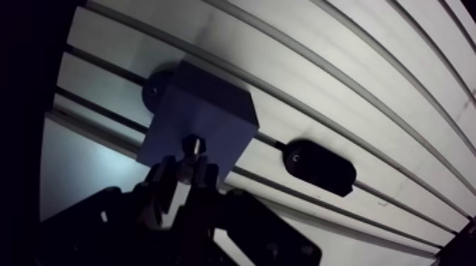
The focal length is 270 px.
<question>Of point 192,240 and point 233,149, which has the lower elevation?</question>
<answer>point 233,149</answer>
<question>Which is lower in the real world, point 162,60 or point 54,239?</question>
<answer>point 162,60</answer>
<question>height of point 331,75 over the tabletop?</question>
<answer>~0.0 centimeters</answer>
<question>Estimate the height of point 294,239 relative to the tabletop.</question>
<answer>~18.5 centimeters</answer>
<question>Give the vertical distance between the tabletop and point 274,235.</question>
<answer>~18.2 centimeters</answer>
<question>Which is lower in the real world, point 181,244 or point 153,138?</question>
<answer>point 153,138</answer>
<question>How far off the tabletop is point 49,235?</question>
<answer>~18.8 centimeters</answer>
